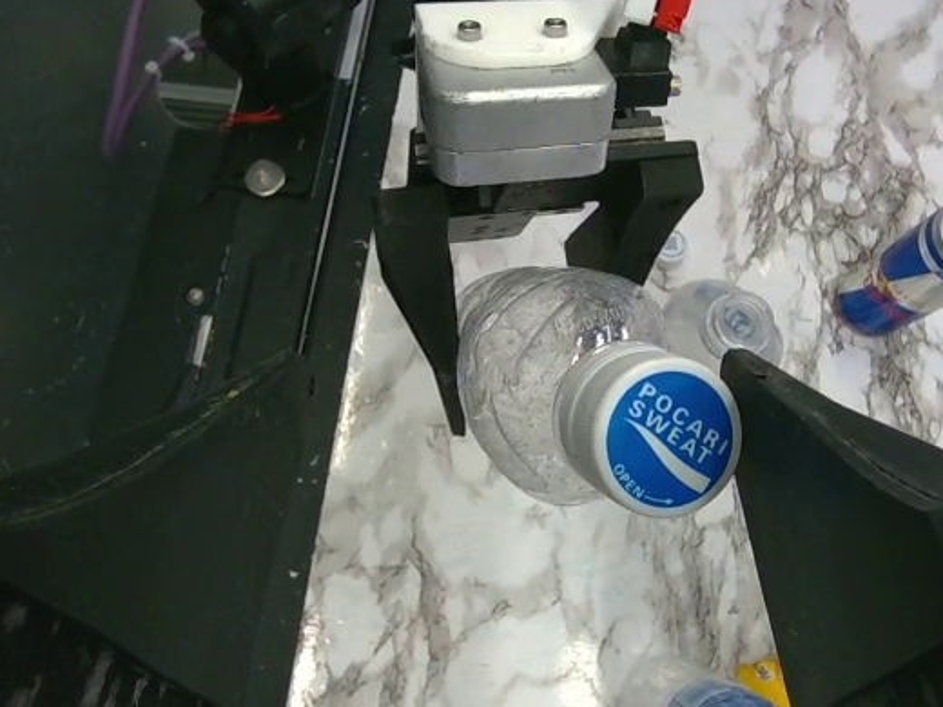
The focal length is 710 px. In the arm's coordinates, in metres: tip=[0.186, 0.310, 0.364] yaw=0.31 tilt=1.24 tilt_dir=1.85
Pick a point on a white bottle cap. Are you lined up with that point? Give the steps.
White bottle cap: at (648, 421)
Where the gripper would land if lowered vertically: (507, 393)
Offset right in the image ≈ 0.023 m
Offset up in the image ≈ -0.015 m
Image right, in the arm's axes = (cos(yaw), sin(yaw)) = (cos(0.31), sin(0.31)) = (0.952, 0.305)
Image up, in the arm's axes = (-sin(yaw), cos(yaw)) = (-0.305, 0.952)
Move = offset right × image right + offset up × image up = 0.023 × (0.952, 0.305) + (-0.015) × (-0.305, 0.952) = (0.026, -0.007) m
New position = tip + move = (0.186, 0.310) + (0.026, -0.007) = (0.212, 0.303) m
Distance to move = √(0.026² + (-0.007)²) = 0.027 m
Lined up (within 0.02 m)? 0.027 ≥ 0.02, so no
